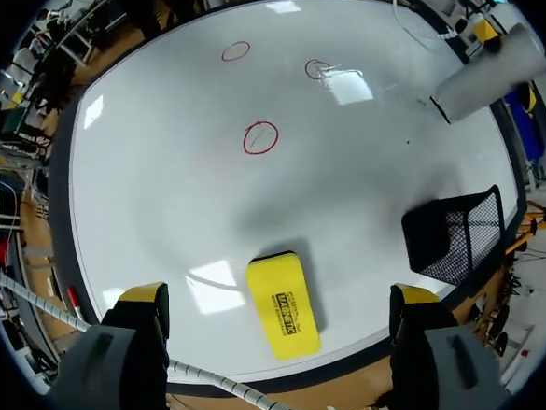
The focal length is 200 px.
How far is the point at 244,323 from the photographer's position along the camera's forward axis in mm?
184

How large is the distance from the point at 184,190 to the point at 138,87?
211 mm

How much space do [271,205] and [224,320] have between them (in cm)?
13.7

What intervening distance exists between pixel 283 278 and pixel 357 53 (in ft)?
1.022

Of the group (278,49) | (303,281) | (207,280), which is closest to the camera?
(303,281)

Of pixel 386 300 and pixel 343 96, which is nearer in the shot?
pixel 386 300

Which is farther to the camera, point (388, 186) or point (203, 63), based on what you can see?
point (203, 63)

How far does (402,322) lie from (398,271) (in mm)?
150

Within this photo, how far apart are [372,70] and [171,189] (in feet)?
1.005

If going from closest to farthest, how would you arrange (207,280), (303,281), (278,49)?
(303,281), (207,280), (278,49)

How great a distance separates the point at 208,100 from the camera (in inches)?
8.15

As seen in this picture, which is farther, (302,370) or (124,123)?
(124,123)

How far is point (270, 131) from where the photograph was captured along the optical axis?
0.200 meters

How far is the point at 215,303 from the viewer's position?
18.7 cm

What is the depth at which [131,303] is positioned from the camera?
61mm

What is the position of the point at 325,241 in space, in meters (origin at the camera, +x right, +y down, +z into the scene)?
(0.052, 0.036, 0.188)

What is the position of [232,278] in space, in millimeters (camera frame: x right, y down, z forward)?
(-41, 75, 188)

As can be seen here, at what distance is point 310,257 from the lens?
0.187 m

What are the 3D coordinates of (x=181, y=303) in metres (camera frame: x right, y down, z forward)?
(-0.105, 0.113, 0.188)

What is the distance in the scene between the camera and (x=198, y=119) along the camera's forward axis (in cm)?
20.5

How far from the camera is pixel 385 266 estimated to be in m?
0.182

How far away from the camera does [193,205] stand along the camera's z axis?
19.6 cm

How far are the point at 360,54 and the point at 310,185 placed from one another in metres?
0.223
